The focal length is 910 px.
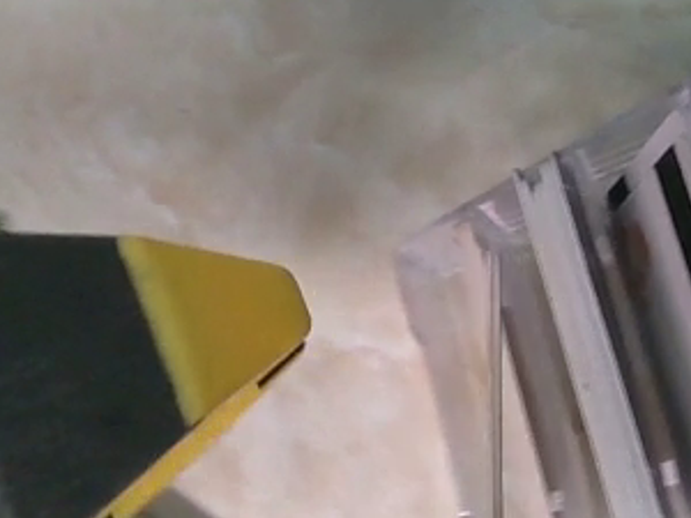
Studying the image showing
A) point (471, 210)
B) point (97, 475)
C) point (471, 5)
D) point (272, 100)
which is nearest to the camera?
point (97, 475)

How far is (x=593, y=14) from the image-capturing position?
26.5 cm

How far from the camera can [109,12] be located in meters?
0.427

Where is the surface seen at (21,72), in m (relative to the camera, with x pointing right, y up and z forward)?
(-0.154, 0.090, 0.472)

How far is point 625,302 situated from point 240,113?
20.8 centimetres

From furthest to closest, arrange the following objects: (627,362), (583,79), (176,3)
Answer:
(176,3) > (583,79) > (627,362)

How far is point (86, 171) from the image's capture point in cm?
43.2

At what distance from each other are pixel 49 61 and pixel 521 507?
33.8 centimetres

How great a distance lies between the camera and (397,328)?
1.010ft

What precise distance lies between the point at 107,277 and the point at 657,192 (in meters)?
0.110

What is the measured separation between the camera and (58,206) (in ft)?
1.456

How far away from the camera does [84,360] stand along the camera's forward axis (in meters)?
0.159

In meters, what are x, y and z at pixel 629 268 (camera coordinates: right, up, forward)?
(0.065, -0.002, 0.200)

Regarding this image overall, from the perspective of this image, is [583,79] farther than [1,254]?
Yes

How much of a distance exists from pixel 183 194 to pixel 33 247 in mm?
226

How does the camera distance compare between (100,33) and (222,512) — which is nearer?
(222,512)

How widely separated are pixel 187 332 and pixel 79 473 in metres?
0.029

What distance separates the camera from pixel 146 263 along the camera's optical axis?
164mm

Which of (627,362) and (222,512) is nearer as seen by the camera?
(627,362)

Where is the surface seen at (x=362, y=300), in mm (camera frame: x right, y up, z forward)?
(7, -15, 318)

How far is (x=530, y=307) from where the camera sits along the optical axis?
211 millimetres

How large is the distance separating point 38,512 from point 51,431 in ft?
0.042

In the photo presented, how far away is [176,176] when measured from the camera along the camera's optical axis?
1.279 ft
